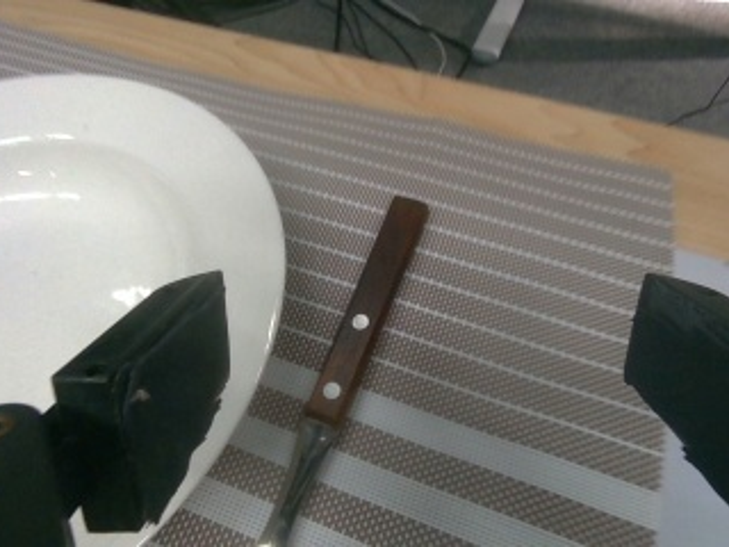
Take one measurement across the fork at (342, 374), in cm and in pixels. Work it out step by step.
Physical span ≈ 1.3 cm
Edges: (322, 367), (358, 381)
Apparent span = √((358 − 322)² + (381 − 367)²) = 39 px
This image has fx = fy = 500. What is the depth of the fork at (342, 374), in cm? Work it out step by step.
Depth = focal length × physical span ÷ apparent span = 500 × 1.3 ÷ 39 = 16.7 cm
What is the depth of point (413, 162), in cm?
23.5
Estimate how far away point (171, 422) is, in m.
0.071
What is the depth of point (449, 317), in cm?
19.0
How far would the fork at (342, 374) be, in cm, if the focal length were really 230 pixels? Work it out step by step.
Depth = focal length × physical span ÷ apparent span = 230 × 1.3 ÷ 39 = 7.7 cm
